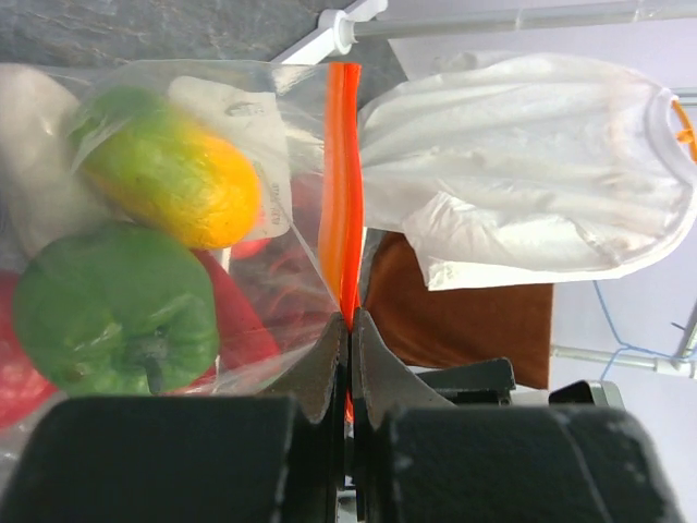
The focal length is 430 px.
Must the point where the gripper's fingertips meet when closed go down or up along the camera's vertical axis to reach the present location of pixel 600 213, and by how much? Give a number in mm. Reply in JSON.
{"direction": "up", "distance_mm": 74}

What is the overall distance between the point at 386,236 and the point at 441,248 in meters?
0.391

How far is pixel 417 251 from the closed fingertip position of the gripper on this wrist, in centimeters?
38.8

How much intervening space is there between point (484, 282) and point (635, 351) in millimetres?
530

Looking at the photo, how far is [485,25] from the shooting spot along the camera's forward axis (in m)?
0.517

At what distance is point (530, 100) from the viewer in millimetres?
606

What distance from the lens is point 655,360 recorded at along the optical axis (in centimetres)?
75.2

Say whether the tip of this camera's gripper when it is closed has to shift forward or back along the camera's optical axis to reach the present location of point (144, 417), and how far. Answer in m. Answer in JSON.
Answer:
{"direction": "back", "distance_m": 0.117}

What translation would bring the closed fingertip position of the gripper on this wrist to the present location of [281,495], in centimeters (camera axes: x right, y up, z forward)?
(-0.4, 0.1, -11.8)

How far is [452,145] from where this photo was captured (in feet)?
1.978

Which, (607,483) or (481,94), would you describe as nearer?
(607,483)

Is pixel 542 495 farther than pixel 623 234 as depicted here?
No

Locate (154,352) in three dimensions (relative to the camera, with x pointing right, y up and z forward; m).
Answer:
(-0.154, -0.068, 0.325)

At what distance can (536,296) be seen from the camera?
2.521 ft

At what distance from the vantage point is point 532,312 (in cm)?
76.5

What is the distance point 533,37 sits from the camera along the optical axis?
750 millimetres

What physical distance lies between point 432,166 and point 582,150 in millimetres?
187

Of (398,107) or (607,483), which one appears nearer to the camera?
(607,483)

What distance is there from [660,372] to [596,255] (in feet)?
1.536

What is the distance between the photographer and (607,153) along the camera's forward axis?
51.9cm

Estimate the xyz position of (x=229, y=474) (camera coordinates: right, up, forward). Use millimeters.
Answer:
(-9, -15, 30)

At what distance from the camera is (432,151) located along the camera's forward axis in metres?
0.604

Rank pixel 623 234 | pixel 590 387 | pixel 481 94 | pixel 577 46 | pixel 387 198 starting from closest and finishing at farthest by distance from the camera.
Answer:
pixel 590 387 → pixel 623 234 → pixel 387 198 → pixel 481 94 → pixel 577 46

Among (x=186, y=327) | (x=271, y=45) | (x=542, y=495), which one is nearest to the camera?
(x=542, y=495)

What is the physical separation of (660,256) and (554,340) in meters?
0.472

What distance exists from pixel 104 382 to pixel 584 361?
83.9cm

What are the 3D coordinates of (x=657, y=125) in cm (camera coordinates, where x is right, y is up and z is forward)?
(37.4, 17.0, 52.1)
